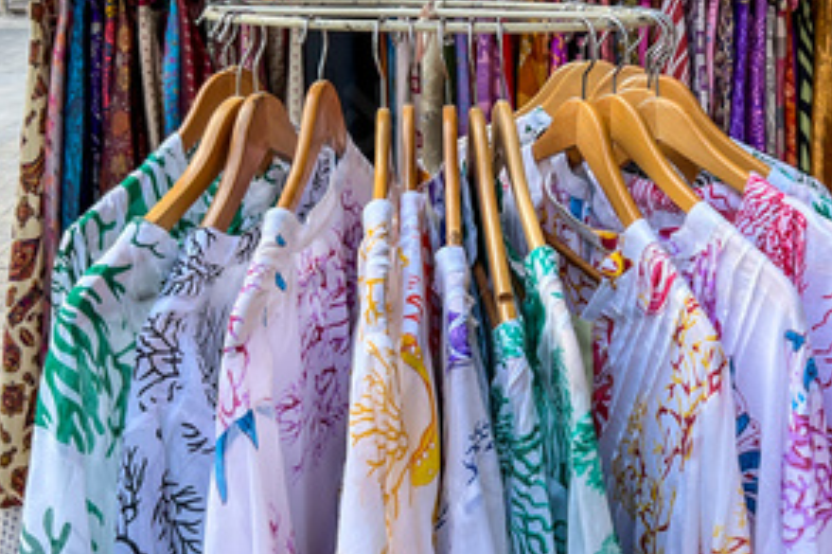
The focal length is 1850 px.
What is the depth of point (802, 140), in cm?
283.5
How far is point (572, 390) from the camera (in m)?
1.544
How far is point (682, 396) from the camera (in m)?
1.605
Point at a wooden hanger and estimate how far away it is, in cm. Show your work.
Position in the image: (489, 220)
Endpoints: (475, 106), (506, 322)
Size in pixels = sqrt((506 - 475)^2 + (322 - 106)^2) = 218 px
Actual size: about 19.2 cm
Depth = focal length * actual size / size in pixels = 1850 * 19.2 / 218 = 162.9 cm
